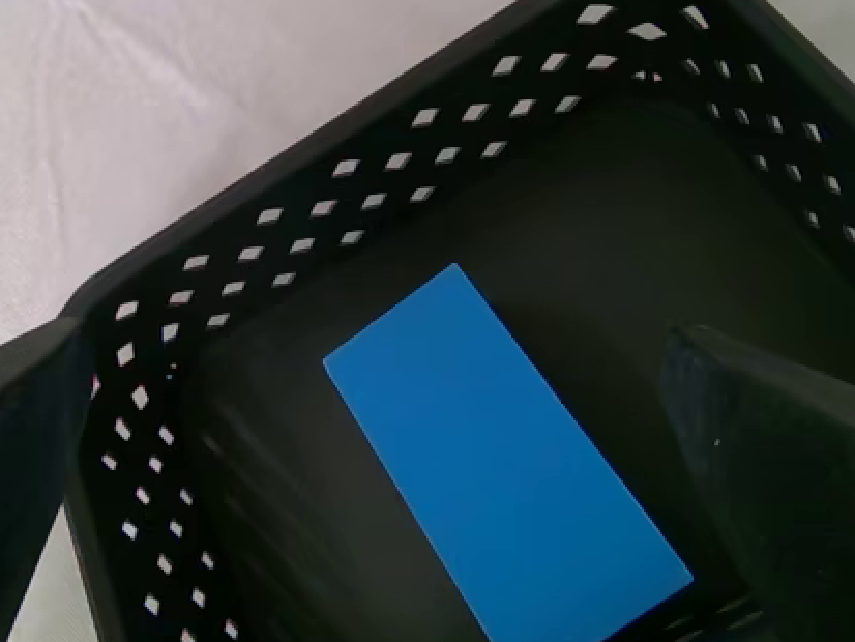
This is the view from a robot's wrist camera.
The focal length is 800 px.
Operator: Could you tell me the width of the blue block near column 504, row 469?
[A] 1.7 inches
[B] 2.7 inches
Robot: A
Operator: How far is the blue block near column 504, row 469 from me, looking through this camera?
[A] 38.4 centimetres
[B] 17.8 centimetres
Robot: B
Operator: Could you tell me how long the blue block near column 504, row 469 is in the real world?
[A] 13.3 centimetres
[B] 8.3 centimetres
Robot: B
